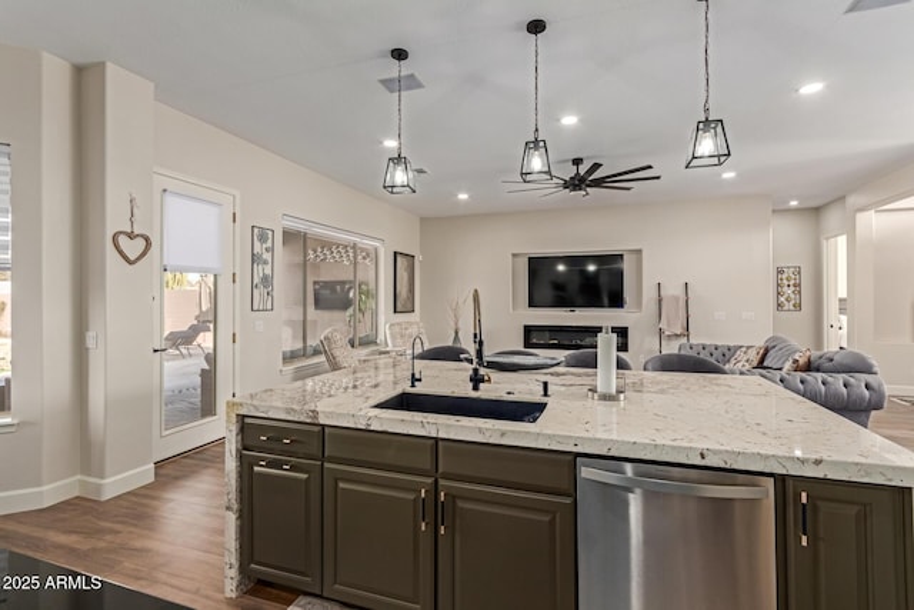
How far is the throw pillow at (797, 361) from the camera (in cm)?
440.0
